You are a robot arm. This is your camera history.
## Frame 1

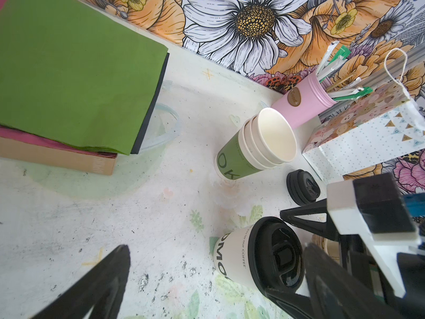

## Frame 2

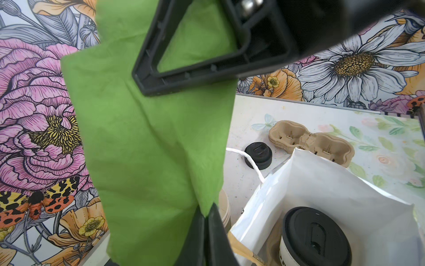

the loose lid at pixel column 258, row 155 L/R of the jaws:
Right
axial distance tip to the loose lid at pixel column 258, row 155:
0.332 m
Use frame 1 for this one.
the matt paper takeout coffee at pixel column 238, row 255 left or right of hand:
Right
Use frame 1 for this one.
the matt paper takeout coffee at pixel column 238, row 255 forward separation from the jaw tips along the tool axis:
0.088 m
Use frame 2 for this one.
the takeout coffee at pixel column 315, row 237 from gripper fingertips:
0.225 m
